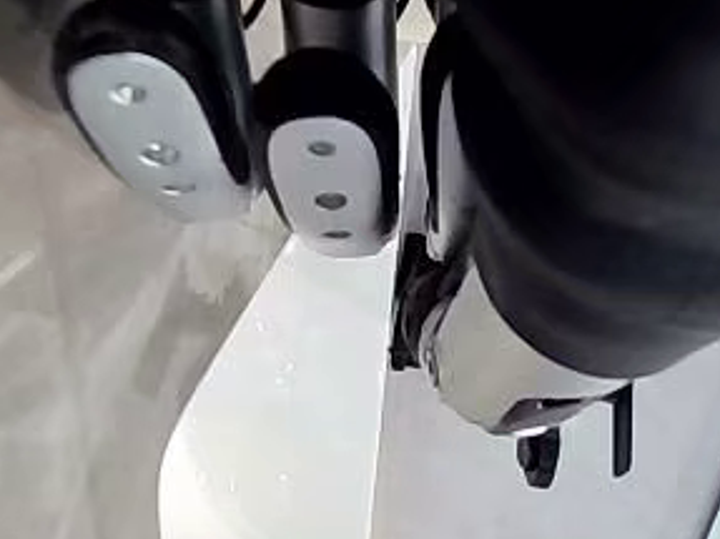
Depth-wise, of the spot at (159,352) and the spot at (1,43), the nearer is the spot at (1,43).
In this image, the depth of the spot at (277,136) is roughly 0.104 m.
In the real scene, the spot at (159,352) and the spot at (48,417) are separated by 0.032 m, point to point.
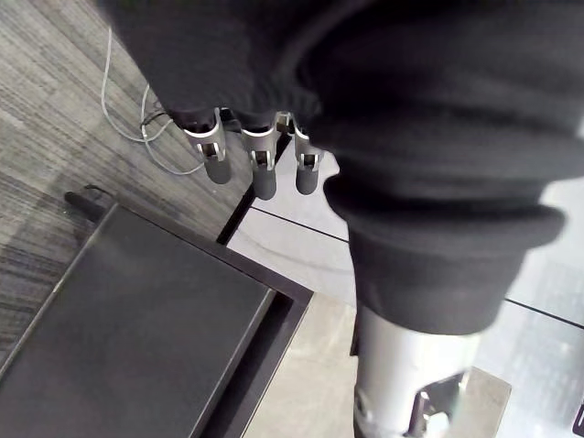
Depth-wise, of the spot at (324,238) and the spot at (228,178), the nearer is the spot at (228,178).
In this image, the depth of the spot at (267,189) is roughly 0.186 m.
In the real scene, the spot at (267,189) and the spot at (522,329) are separated by 0.607 m, point to point.
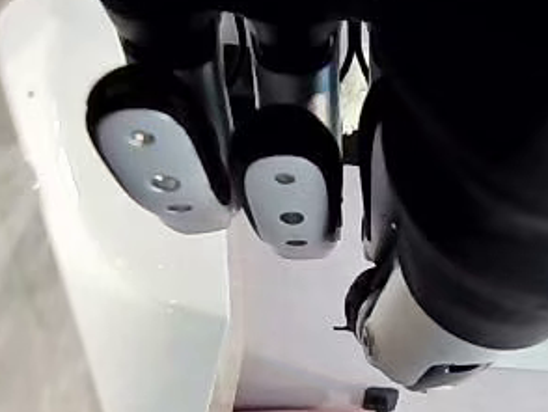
Depth-wise, of the spot at (209,196) and the spot at (519,228), the nearer is the spot at (519,228).
In this image, the depth of the spot at (28,282) is roughly 0.204 m.
In the real scene, the spot at (310,241) and the spot at (32,315) are separated by 0.124 m, point to point.
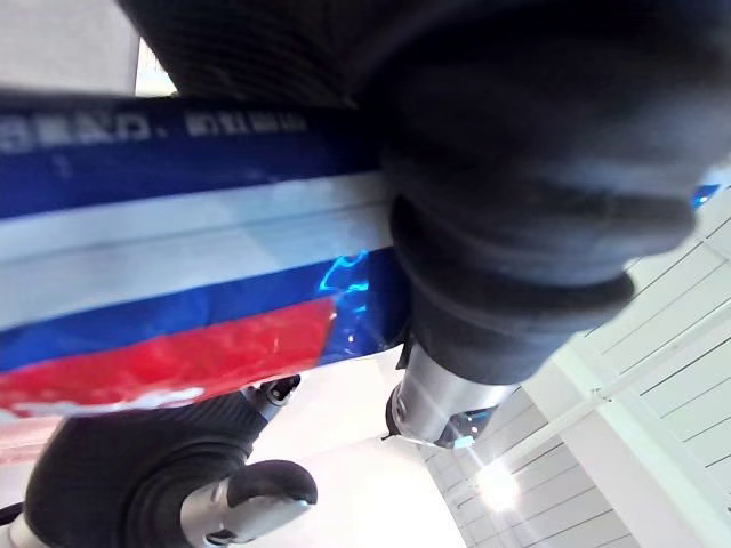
Depth-wise, of the spot at (227,376) and the spot at (425,192), the nearer is the spot at (425,192).
In this image, the depth of the spot at (546,202) is roughly 0.053 m.
In the real scene, the spot at (546,202) and the spot at (425,192) are separated by 0.020 m, point to point.
